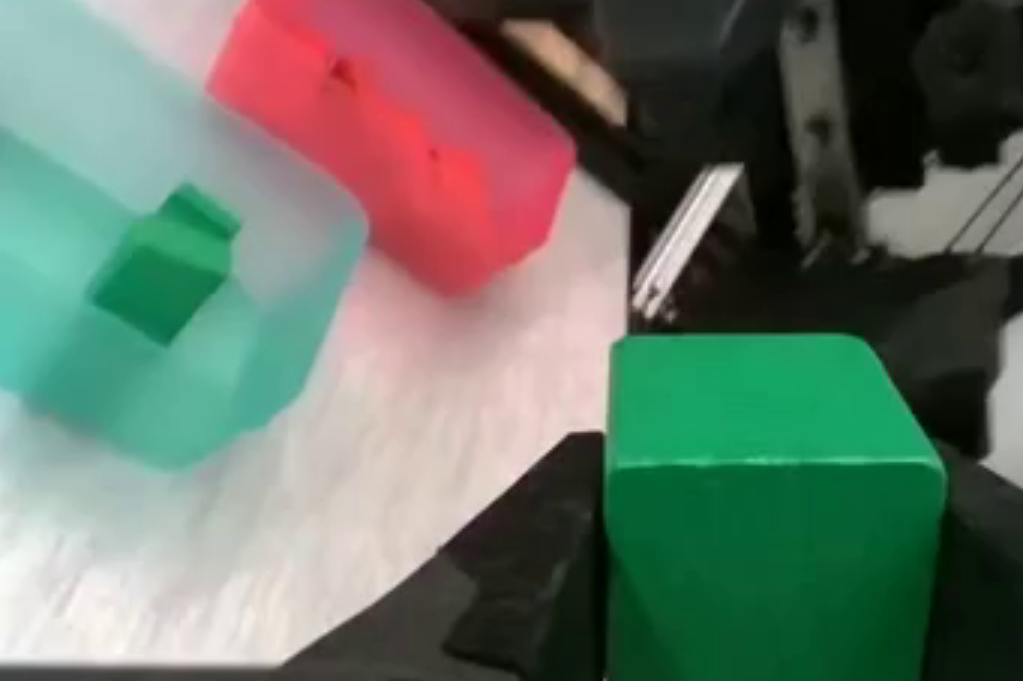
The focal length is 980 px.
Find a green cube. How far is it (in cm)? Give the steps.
Pixel: (772, 529)
Edge pixels: (607, 537), (940, 529)
Apparent span = sqrt((940 - 607)^2 + (537 - 529)^2) = 333 px
Actual span ≈ 2.9 cm
Depth = focal length * actual span / apparent span = 980 * 2.9 / 333 = 8.5 cm
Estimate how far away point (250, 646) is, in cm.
34.5
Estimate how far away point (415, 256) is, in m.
0.521
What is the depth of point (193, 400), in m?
0.328
